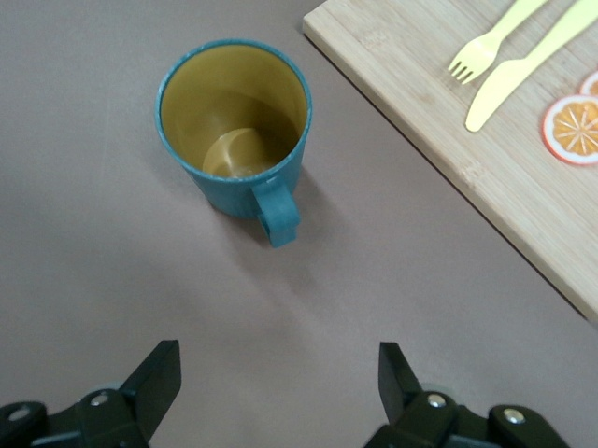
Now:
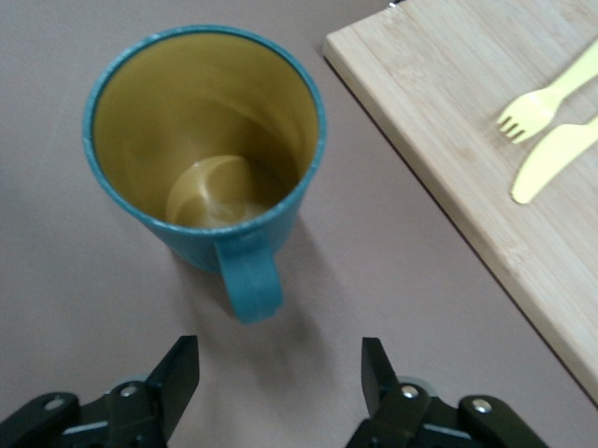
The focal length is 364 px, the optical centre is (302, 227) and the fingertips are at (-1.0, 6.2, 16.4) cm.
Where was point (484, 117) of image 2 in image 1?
[439, 65]
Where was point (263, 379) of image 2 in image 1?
[295, 287]
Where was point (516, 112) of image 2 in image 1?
[464, 57]
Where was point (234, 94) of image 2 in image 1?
[244, 84]
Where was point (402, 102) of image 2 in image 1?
[371, 63]
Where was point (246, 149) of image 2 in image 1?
[255, 122]
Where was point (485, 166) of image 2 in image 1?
[443, 106]
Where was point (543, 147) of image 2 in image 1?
[488, 82]
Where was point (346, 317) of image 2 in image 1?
[349, 237]
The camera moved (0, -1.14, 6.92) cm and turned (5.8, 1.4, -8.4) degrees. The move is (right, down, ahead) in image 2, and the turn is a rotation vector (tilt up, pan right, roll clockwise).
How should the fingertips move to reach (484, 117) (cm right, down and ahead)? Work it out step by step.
Match in image 1: (439, 65)
Lens distortion: small
With the camera's turn undone = (439, 65) rotated by (-5.8, -1.4, 8.4) degrees = (443, 128)
Parallax in x = 443 - 484 = -41 px
Pixels from centre = 443 - 302 = 141 px
Depth = (focal length * move right - pixels from centre * move ahead) / parallax = (364 * 0 - 141 * 6.92) / (-41) = (0 - 975.72) / (-41) = -975.72 / (-41) = 23.8 cm
Right of the camera ~ 12.1 cm
Down from the camera ~ -7.3 cm
Offset = (right, down, depth) - fingertips = (12.1, -7.3, 23.8) - (-1.0, 6.2, 16.4) = (13.1, -13.5, 7.4) cm
Between the fingers? no
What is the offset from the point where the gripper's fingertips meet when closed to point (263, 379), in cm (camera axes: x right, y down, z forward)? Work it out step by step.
Match in image 1: (295, 287)
Lens distortion: small
With the camera's turn undone = (295, 287) rotated by (-5.8, -1.4, 8.4) degrees = (274, 323)
Parallax in y = 323 - 379 = -56 px
Pixels from centre = 323 - 227 = 96 px
Depth = (focal length * move down - pixels from centre * move ahead) / parallax = (364 * (-1.14) - 96 * 6.92) / (-56) = (-414.96 - 664.32) / (-56) = -1079.28 / (-56) = 19.3 cm
Right of the camera = (x - centre x) * depth / focal length = (263 - 302) * 19.3 / 364 = -2.1 cm
Down from the camera = (y - centre y) * depth / focal length = (379 - 227) * 19.3 / 364 = 8.1 cm
Offset = (right, down, depth) - fingertips = (-2.1, 8.1, 19.3) - (-1.0, 6.2, 16.4) = (-1.1, 1.9, 2.9) cm
Between the fingers? no
